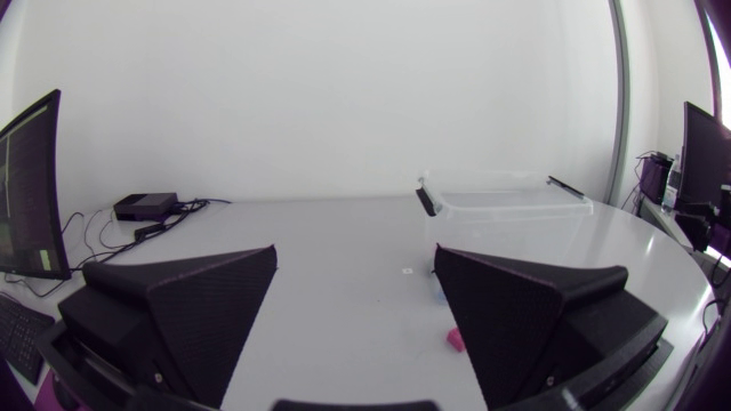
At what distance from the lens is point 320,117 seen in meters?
0.724

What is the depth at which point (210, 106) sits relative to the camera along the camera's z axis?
0.678 metres

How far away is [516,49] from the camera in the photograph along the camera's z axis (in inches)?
27.23

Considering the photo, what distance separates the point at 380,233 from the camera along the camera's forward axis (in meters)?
0.598

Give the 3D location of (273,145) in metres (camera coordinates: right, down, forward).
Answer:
(-0.242, -0.121, 0.737)

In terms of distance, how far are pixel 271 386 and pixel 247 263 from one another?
26.8 cm

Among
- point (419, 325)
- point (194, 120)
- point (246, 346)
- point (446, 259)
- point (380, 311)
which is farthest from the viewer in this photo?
point (194, 120)

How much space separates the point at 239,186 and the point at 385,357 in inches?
26.47

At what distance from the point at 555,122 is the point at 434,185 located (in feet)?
2.569

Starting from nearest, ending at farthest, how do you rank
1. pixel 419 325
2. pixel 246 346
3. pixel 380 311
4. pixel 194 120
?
1. pixel 246 346
2. pixel 419 325
3. pixel 380 311
4. pixel 194 120

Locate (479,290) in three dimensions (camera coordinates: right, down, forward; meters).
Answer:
(0.039, 0.033, 0.070)

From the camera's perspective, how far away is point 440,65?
700mm

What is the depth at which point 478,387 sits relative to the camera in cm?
21.4

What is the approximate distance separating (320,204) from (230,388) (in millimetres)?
582

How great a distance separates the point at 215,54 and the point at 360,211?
648mm

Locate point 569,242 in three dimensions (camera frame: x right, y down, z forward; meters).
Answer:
(0.355, 0.094, 0.312)

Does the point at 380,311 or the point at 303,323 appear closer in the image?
the point at 303,323

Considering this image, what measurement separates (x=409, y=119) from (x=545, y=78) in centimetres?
60.4

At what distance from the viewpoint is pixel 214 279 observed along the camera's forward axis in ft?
0.199

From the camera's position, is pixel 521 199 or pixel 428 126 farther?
pixel 428 126

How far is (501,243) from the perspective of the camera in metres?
0.310

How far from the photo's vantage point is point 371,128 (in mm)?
747

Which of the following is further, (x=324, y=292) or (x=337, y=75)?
(x=337, y=75)
